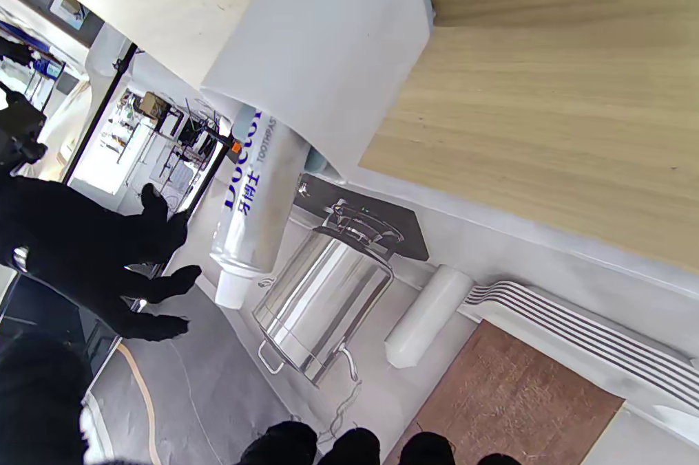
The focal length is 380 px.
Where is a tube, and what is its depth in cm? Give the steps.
Pixel: (261, 193)
Edges: (226, 307), (282, 124)
Size in pixels = √((282 − 226)² + (307 − 124)²) = 191 px
Real size ≈ 9.8 cm
Depth = focal length × real size / size in pixels = 380 × 9.8 / 191 = 19.5 cm
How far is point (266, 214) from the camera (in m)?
0.190
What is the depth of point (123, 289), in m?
0.324
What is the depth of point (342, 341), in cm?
64.0
